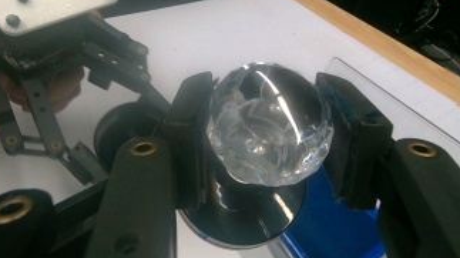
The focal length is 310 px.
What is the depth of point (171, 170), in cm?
6.5
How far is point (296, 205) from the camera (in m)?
0.101
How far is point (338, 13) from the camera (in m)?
0.606
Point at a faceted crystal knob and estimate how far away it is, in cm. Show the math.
Position in the image: (269, 124)
Endpoints: (208, 125), (331, 125)
Size in the image = 331 - 208 = 123 px
True size ≈ 3.4 cm
Depth = focal length · true size / size in the image = 310 · 3.4 / 123 = 8.6 cm
